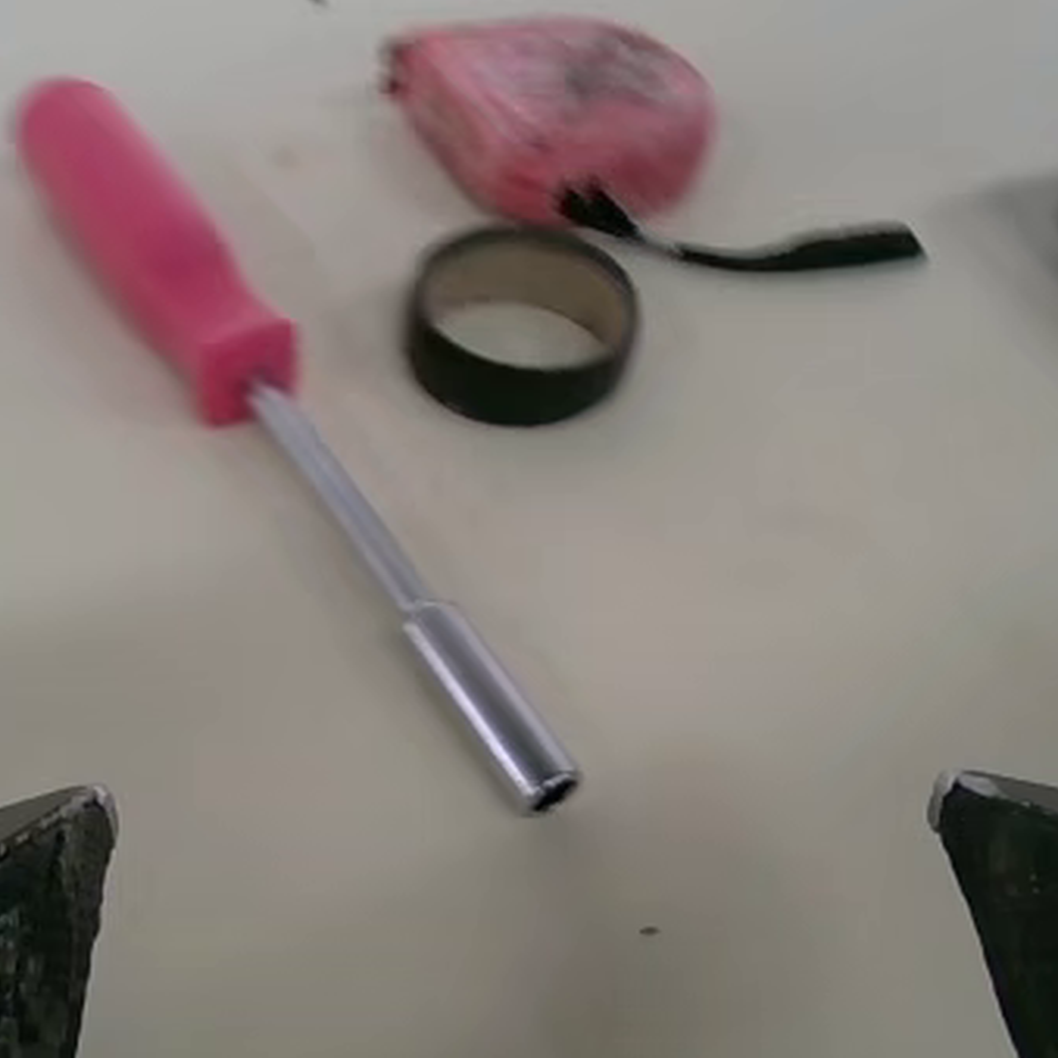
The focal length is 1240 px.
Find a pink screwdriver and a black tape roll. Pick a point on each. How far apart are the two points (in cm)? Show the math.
Pink screwdriver: at (142, 226), depth ≈ 20.9 cm
Black tape roll: at (500, 263), depth ≈ 22.1 cm
Gap in the image plane ≈ 6.2 cm
Depth gap = 22.1 - 20.9 = 1.2 cm
Distance = √(gap in the image plane² + depth gap²) = √(6.2² + 1.2²) = 6.3 cm
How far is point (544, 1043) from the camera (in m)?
0.135
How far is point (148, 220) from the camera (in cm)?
20.9
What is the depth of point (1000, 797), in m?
0.092
